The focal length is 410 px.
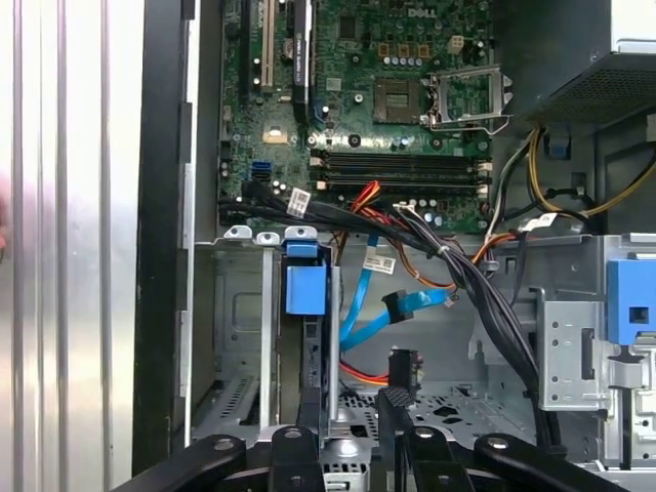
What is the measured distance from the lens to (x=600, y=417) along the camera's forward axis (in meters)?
0.23

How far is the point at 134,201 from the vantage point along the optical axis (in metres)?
0.38

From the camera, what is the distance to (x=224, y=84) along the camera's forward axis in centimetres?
36.4

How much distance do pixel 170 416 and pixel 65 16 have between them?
0.39 m

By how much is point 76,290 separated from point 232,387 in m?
0.18

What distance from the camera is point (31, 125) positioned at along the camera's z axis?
372mm

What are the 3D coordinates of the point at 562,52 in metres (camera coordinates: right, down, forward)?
(0.164, -0.137, 0.278)

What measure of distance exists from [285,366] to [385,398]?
0.294ft

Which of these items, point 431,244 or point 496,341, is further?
point 431,244

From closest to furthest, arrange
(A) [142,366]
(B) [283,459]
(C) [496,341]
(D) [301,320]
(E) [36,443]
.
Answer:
(B) [283,459], (A) [142,366], (D) [301,320], (C) [496,341], (E) [36,443]

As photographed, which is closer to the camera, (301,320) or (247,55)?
(301,320)

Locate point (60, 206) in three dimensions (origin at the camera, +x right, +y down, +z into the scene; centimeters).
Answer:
(-24.4, -4.1, 37.2)

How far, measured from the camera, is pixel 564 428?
0.805 ft

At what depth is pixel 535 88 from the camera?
0.31 m

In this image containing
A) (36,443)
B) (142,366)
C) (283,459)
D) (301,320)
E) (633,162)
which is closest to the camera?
(283,459)

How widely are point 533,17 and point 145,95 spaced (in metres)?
0.30

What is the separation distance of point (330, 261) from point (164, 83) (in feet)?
0.42

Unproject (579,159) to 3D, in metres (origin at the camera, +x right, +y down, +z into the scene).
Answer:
(0.242, -0.087, 0.384)

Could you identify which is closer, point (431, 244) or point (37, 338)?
point (431, 244)

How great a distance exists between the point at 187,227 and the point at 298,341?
86 mm

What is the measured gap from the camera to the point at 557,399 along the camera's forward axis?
222mm

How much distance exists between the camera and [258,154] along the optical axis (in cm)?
36.2

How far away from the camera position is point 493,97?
350 mm
